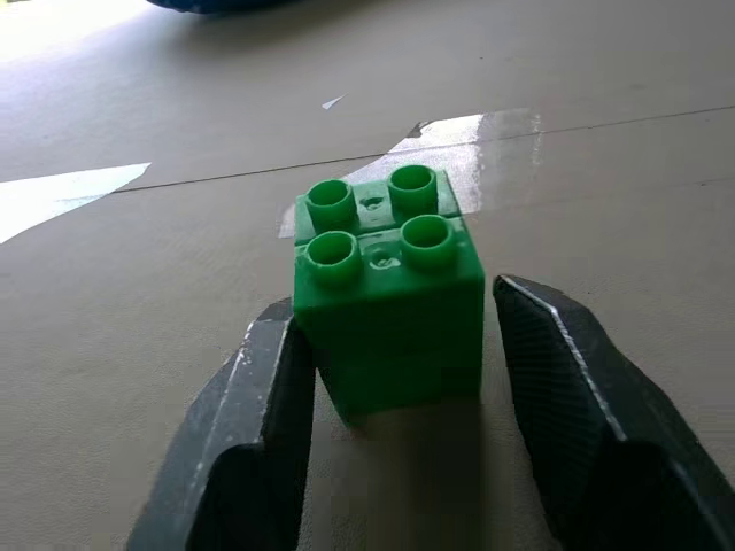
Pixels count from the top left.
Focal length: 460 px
[INFO] depth at the spot at pixel (478, 129) (mm): 165
[INFO] depth at the green cube at pixel (388, 302) (mm): 75
[INFO] the spot at pixel (68, 431) depth from viewpoint (mm): 101
[INFO] depth gap the spot at pixel (141, 181) vs the spot at pixel (583, 286) (mm): 74
[INFO] which farther the spot at pixel (609, 313) or the spot at pixel (387, 99): spot at pixel (387, 99)
[INFO] the spot at pixel (141, 181) to the green cube at pixel (388, 302) dist (mm): 146
[INFO] true distance the spot at pixel (341, 307) to the spot at pixel (583, 286) (mm): 63
